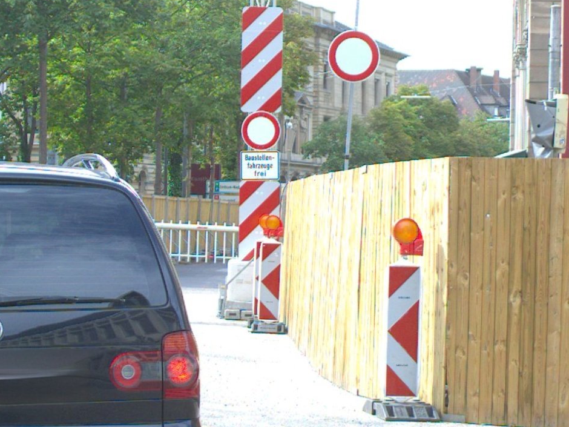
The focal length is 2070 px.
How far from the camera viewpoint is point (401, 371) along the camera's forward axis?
51.3 ft

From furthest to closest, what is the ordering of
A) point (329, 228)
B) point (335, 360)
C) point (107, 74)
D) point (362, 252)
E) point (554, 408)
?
point (107, 74)
point (329, 228)
point (335, 360)
point (362, 252)
point (554, 408)

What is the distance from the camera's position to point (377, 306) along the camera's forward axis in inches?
716

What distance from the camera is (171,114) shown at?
61.1 metres

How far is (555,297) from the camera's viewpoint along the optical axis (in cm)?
1536

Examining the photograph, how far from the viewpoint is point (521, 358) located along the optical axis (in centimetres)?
1555

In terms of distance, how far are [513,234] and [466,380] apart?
1.16 m

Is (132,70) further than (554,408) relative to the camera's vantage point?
Yes

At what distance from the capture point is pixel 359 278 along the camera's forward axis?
19.3 m

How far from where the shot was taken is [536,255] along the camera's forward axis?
1547 cm

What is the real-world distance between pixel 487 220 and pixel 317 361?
22.4ft

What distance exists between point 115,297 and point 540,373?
27.7ft

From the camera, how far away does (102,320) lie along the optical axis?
293 inches

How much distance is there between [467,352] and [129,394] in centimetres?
859

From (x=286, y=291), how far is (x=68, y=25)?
2138 centimetres

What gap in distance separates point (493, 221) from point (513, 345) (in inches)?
36.9

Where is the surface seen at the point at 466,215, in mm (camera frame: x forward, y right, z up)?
(15759, 1379, -15)

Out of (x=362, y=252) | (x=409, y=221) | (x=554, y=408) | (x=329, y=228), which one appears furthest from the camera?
(x=329, y=228)

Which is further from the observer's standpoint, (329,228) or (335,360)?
(329,228)

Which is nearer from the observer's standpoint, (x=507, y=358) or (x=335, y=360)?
(x=507, y=358)

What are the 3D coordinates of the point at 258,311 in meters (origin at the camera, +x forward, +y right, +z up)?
(30.14, -0.38, -1.41)

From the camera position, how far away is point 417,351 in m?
16.0

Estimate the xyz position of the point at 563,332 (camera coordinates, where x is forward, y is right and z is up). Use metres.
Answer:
(15.35, 2.06, -0.87)
